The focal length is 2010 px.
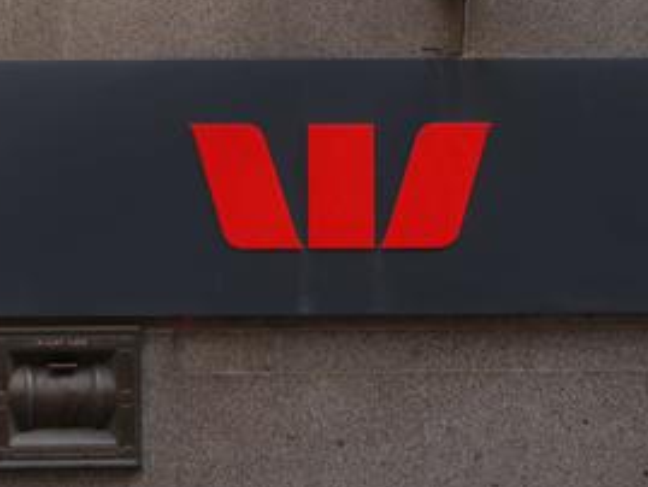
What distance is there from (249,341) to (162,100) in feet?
3.56

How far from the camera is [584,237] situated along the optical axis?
8524mm

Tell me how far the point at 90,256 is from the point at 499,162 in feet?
5.81

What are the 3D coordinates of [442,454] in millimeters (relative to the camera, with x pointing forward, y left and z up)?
(8561, -502, -896)

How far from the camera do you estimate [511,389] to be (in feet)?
28.1

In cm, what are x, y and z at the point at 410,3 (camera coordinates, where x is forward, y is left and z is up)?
(859, -37, 103)

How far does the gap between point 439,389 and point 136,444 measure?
130 cm

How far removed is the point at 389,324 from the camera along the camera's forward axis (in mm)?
8541

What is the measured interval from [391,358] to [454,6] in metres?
1.53

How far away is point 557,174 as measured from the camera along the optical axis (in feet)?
27.9

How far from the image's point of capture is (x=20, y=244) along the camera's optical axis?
8.43m

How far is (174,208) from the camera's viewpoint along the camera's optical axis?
8.46 metres

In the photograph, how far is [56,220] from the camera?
844 cm

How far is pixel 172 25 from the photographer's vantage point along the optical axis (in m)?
8.56

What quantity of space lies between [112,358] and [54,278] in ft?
1.38

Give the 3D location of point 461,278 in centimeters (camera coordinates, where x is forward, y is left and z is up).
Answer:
(849, -58, -15)

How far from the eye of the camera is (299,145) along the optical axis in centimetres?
846

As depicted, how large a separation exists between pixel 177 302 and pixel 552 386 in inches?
64.6
